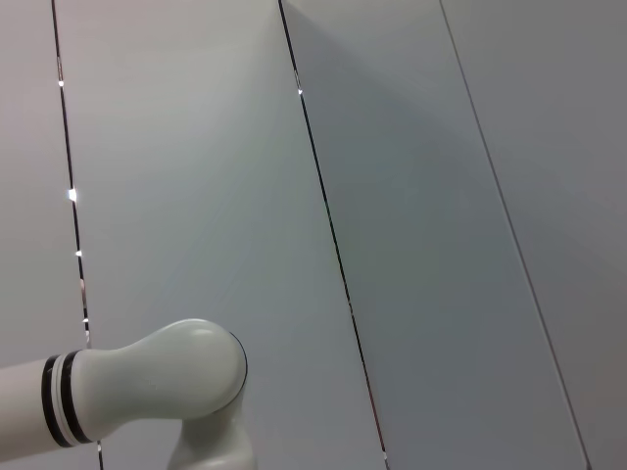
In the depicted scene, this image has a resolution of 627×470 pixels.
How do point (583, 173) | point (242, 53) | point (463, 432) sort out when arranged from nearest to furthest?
1. point (583, 173)
2. point (463, 432)
3. point (242, 53)

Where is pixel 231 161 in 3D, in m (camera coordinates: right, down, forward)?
(-0.148, -0.127, 0.993)

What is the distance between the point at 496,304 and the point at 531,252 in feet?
0.266

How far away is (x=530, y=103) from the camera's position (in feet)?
1.964

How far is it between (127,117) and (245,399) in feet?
1.580

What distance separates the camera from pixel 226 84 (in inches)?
41.21

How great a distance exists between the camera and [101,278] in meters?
0.849

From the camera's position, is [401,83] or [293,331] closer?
[401,83]

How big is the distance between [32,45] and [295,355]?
0.639 m

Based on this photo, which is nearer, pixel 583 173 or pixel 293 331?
pixel 583 173

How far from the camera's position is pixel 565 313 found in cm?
57.8

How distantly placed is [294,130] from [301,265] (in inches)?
10.08

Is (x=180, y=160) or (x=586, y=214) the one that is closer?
(x=586, y=214)

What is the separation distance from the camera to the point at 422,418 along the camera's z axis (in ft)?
2.656

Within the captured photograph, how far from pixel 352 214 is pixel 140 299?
346 millimetres

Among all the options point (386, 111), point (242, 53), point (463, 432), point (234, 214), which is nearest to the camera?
point (463, 432)

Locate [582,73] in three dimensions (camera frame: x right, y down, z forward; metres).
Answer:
(0.237, -0.147, 0.542)

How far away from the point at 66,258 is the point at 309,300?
364 millimetres

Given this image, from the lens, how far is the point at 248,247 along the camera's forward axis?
94.7 cm

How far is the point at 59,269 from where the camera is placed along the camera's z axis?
0.833m

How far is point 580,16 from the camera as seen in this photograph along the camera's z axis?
1.764ft

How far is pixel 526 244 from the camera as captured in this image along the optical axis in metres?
0.617

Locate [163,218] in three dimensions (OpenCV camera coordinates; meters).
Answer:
(-0.241, -0.027, 0.914)
